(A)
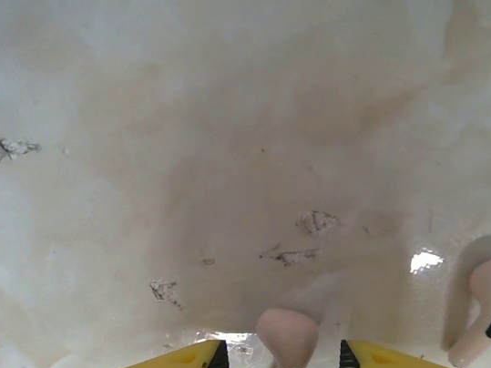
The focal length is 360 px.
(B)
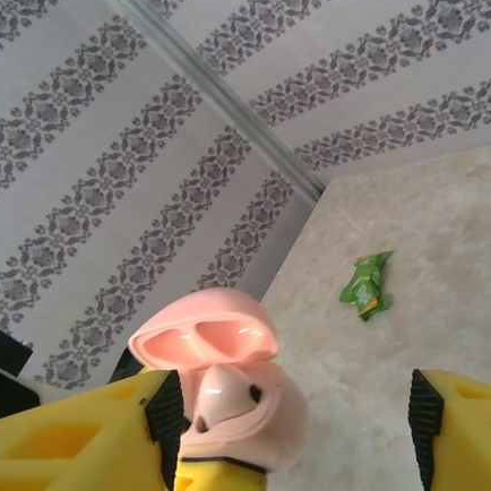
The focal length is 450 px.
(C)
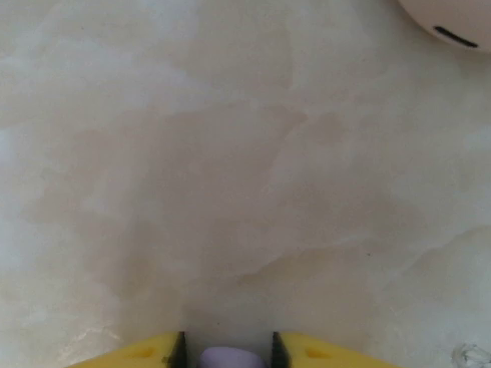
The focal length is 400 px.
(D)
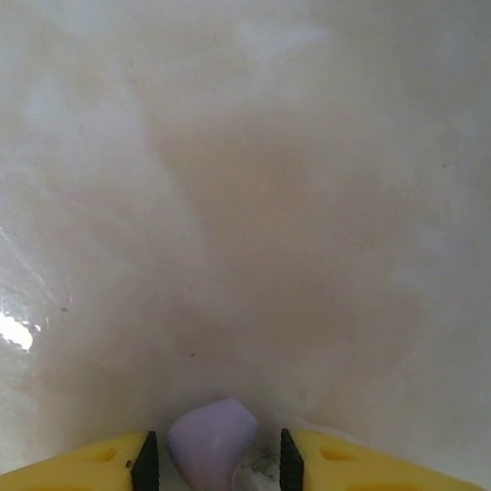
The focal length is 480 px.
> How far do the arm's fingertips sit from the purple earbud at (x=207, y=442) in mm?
7
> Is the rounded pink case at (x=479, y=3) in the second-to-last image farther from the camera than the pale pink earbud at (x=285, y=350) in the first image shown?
No
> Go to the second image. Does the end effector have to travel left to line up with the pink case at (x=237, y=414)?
Yes
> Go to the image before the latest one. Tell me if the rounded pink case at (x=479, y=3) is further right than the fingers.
Yes
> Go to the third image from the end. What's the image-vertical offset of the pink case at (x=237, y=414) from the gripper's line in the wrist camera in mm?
18 down
